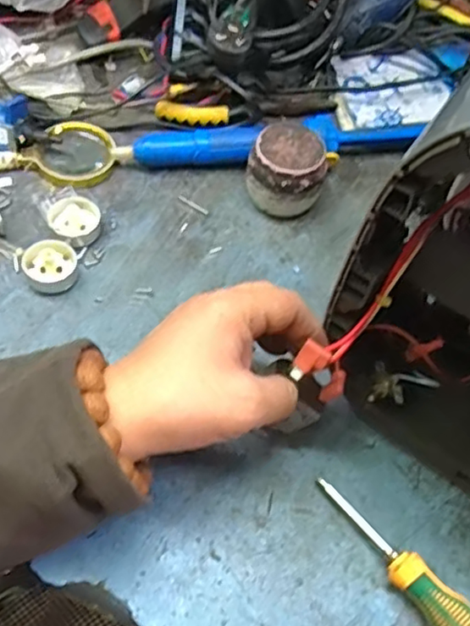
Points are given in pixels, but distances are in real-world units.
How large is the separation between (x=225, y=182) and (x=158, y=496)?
0.972ft

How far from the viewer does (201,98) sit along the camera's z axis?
1.971 feet

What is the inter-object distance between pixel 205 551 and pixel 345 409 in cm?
14.4

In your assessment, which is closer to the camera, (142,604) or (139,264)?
(142,604)

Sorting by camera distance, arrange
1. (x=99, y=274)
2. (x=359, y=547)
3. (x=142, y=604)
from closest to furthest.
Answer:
1. (x=142, y=604)
2. (x=359, y=547)
3. (x=99, y=274)

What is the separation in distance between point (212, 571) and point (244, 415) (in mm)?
117

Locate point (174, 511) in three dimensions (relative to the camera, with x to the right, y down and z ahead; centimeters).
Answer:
(-3.9, 12.9, 38.1)

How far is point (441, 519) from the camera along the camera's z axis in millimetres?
394

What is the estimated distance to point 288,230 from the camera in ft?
1.758

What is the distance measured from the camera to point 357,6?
61.7cm

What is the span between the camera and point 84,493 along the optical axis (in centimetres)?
29.8

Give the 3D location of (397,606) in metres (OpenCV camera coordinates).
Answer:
(0.101, 0.181, 0.357)

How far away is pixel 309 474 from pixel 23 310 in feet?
0.811

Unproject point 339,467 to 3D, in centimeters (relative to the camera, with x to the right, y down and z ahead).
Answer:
(7.2, 10.7, 41.0)

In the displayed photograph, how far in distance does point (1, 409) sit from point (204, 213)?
0.287m

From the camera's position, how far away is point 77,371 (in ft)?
0.998

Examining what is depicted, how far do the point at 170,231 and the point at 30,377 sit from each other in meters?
0.244

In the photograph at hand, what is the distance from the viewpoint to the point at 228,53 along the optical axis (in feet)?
1.792

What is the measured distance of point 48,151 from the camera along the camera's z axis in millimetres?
560

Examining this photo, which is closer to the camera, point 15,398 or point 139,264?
point 15,398

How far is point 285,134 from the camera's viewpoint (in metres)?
0.519

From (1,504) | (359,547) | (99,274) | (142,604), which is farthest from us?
(99,274)

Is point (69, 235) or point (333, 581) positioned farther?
point (69, 235)
